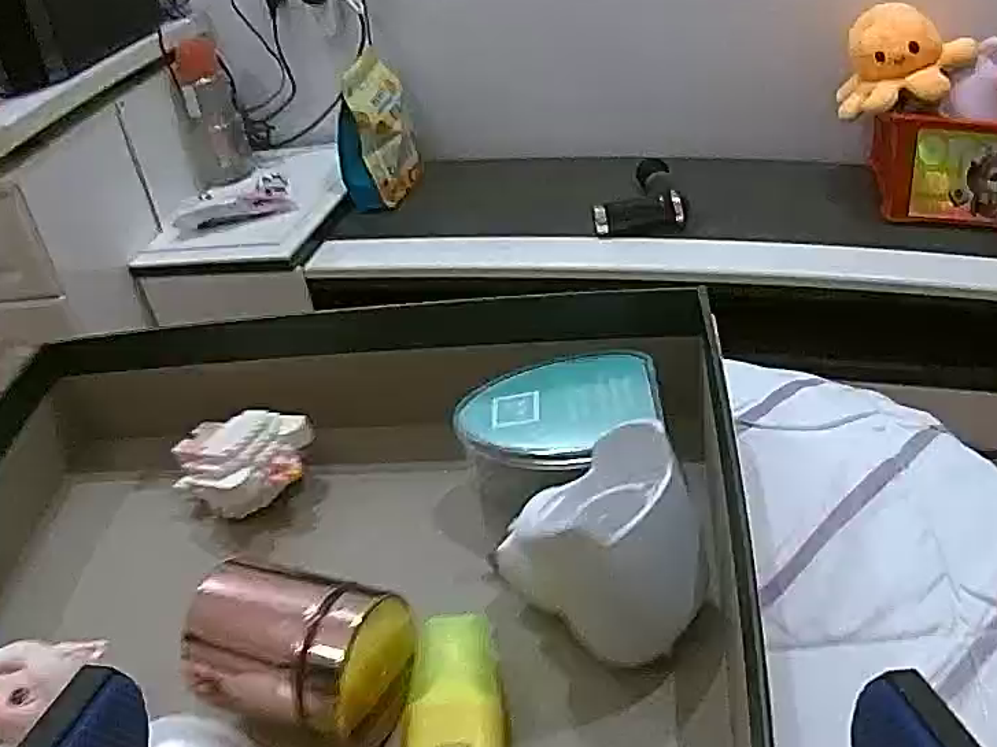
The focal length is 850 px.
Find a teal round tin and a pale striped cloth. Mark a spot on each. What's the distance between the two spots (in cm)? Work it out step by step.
Teal round tin: at (560, 411), depth ≈ 27.4 cm
Pale striped cloth: at (951, 542), depth ≈ 24.9 cm
Offset across the image ≈ 13.6 cm
Depth offset = 27.4 - 24.9 = 2.5 cm
Distance = sqrt(offset across the image^2 + depth offset^2) = sqrt(13.6^2 + 2.5^2) = 13.8 cm
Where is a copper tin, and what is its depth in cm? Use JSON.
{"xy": [299, 651], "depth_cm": 20.2}
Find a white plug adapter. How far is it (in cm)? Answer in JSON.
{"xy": [621, 542], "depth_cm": 21.1}
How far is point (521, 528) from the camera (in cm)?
23.4
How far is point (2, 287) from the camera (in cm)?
107.6
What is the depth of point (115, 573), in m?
0.295
